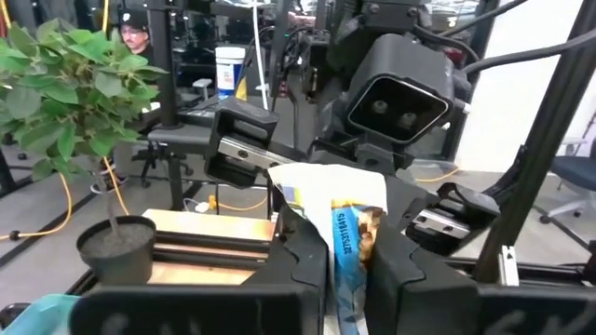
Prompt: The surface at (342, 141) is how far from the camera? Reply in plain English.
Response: The range from the camera to the surface at (342, 141) is 18.9 cm.

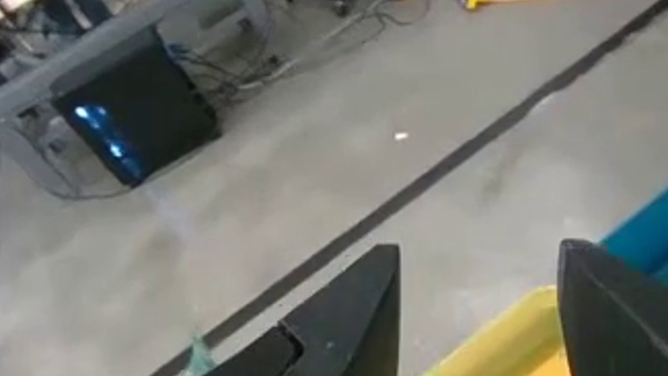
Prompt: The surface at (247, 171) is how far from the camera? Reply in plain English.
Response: The range from the camera to the surface at (247, 171) is 261.7 cm.

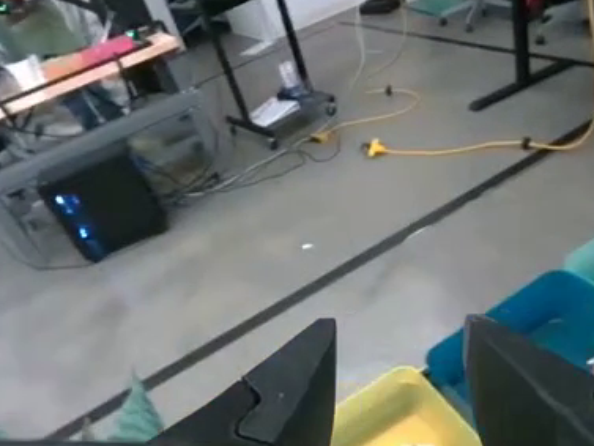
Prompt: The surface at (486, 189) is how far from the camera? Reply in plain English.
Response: The range from the camera to the surface at (486, 189) is 230.5 cm.

